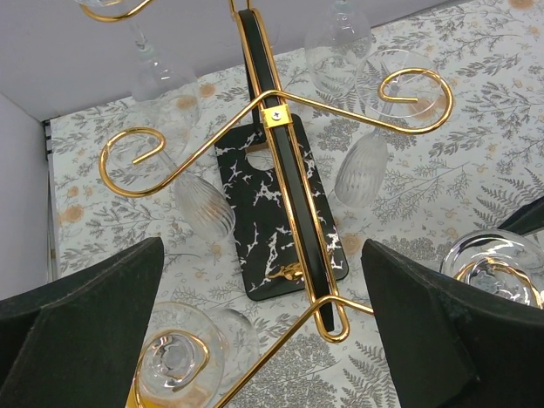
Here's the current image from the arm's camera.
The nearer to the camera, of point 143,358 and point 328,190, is point 143,358.
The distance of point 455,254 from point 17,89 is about 0.632m.
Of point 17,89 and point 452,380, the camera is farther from point 17,89.
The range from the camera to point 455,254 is 0.214m.
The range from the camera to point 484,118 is 0.532m.
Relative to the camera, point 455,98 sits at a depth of 0.547m.
